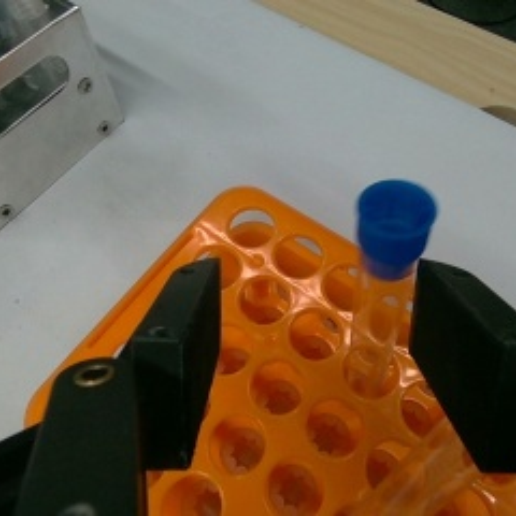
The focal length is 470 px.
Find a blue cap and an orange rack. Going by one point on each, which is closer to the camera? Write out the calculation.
Blue cap: pixel (396, 231), depth ≈ 9.4 cm
Orange rack: pixel (278, 428), depth ≈ 15.0 cm
Depths: 9.4 < 15.0
Closer to the camera: blue cap
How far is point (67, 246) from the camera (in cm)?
23.9
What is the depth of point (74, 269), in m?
0.23
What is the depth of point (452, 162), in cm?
25.7
